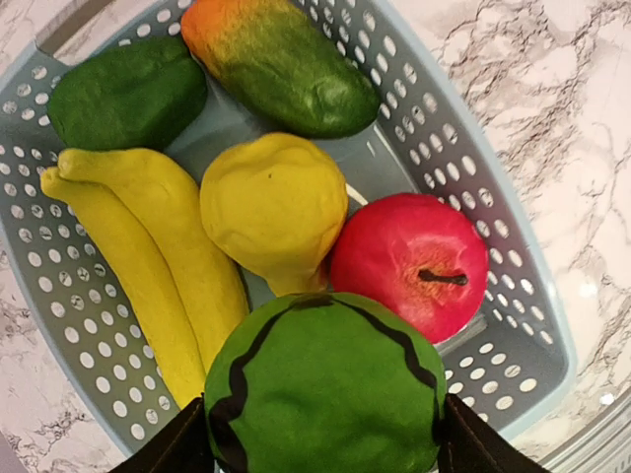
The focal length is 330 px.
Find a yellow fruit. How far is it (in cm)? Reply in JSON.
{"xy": [274, 207], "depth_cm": 12.5}
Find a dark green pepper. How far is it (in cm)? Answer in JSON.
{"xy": [128, 94], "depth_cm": 13.7}
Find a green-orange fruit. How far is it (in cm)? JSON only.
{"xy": [286, 64], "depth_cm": 13.5}
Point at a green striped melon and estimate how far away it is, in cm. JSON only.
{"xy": [325, 384], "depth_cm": 7.0}
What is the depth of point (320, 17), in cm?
15.7
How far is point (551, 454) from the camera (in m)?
0.206
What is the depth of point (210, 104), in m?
0.188
